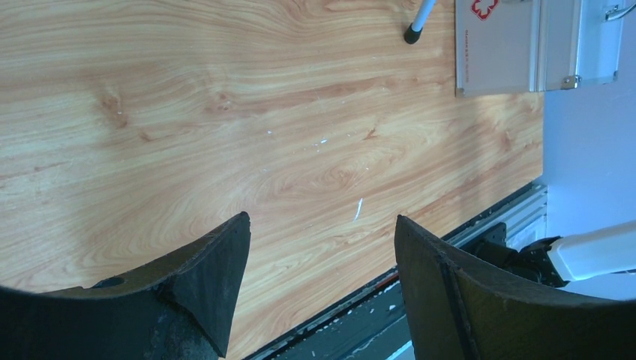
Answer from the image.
Tell me the distance from the viewpoint to the surface at (190, 115). I need it in cm.

The camera is 29.5 centimeters from the surface at (190, 115).

depth from camera for the surface at (157, 277)
I need it in cm.

It's 7.7 centimeters away.

Compare the depth of the surface at (51, 60) and the surface at (352, 225). Which is farther?

The surface at (352, 225) is the more distant one.

Need to know the nearer one: the surface at (91, 49) or the surface at (409, 194).

The surface at (91, 49) is closest.

Give me the range from the camera to the surface at (103, 154). I need it in cm.

About 26.1 centimeters.

distance from the surface at (51, 60) to the surface at (157, 277) in cm?

That's roughly 25.1 centimeters.

